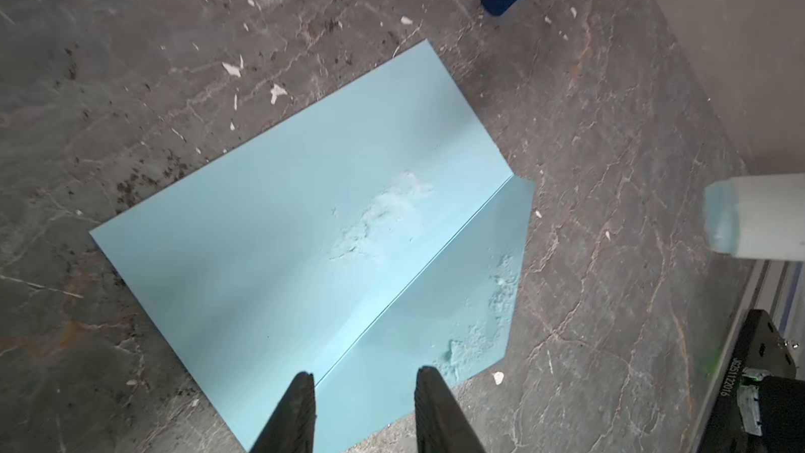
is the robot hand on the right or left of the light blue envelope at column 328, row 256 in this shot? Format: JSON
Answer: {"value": "right"}
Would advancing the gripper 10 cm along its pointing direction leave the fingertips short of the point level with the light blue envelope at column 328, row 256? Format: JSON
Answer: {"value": false}
